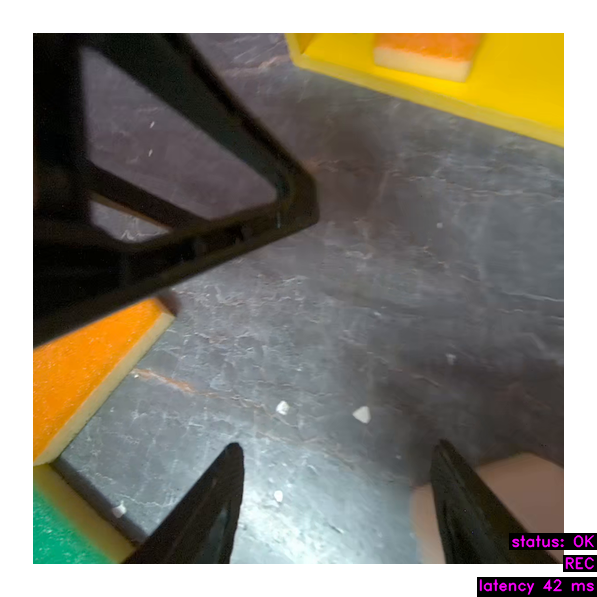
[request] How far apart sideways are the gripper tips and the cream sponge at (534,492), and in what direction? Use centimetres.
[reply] right: 8.9
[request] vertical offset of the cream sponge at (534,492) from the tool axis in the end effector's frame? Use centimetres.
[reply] down: 4.4
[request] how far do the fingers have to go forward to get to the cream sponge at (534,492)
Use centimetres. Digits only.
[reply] 1.6
